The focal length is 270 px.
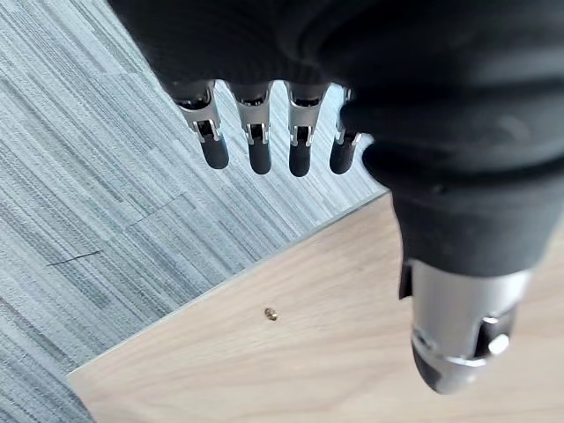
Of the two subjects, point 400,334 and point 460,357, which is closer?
point 460,357

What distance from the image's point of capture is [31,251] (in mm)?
591

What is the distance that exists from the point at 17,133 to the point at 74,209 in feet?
0.79

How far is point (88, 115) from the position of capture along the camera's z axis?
0.83 metres

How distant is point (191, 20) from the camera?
0.192 feet

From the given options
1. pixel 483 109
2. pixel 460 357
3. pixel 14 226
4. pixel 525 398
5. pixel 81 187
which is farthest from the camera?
pixel 81 187

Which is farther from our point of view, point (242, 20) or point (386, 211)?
point (386, 211)

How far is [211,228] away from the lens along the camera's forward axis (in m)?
0.96

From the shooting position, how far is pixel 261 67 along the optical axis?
0.229 feet

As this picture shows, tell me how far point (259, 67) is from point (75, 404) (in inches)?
29.39

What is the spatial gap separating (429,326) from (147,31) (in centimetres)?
9.9

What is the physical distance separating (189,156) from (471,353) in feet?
3.62

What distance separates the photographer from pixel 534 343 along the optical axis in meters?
0.08

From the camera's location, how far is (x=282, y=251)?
13.4cm

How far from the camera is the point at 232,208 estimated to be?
1.07 meters

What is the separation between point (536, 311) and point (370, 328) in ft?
0.18

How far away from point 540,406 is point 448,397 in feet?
0.09

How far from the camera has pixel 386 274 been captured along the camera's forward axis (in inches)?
3.98

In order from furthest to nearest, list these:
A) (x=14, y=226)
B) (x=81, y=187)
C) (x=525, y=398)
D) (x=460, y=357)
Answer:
(x=81, y=187)
(x=14, y=226)
(x=525, y=398)
(x=460, y=357)

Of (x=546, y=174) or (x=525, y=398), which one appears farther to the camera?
(x=525, y=398)

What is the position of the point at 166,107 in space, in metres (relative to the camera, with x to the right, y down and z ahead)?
(-0.494, -0.449, 1.069)

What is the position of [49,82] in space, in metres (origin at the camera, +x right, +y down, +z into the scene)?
(-0.716, -0.409, 0.790)

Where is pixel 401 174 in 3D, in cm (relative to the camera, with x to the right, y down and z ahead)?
(2.1, -0.9, 5.1)
